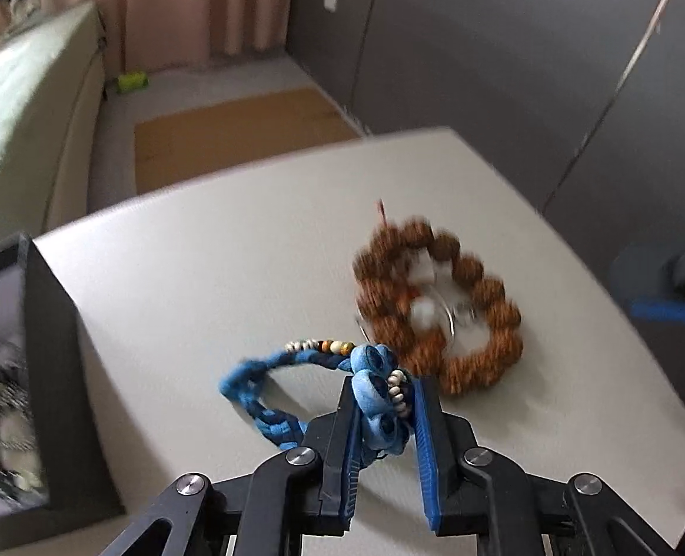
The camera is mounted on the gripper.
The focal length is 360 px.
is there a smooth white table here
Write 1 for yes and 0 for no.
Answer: 1
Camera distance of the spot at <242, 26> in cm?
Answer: 119.7
